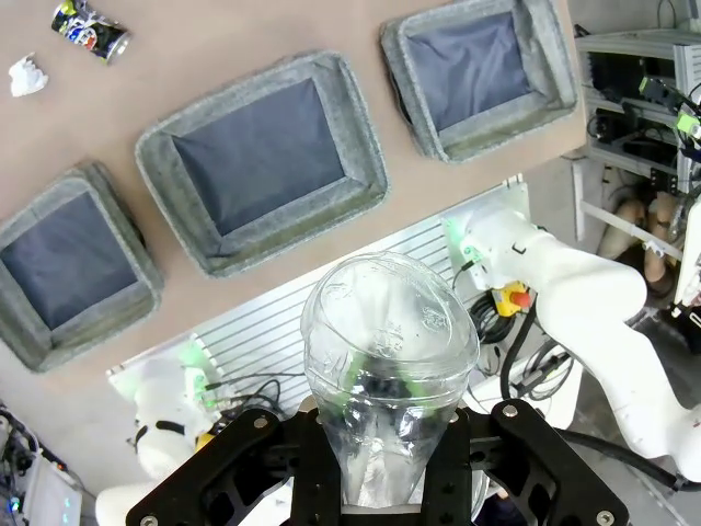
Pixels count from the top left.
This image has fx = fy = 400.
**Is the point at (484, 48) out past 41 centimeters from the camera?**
yes

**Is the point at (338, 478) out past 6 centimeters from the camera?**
yes

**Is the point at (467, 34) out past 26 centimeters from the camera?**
yes

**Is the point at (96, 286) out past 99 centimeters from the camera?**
no

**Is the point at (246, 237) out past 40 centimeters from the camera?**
yes

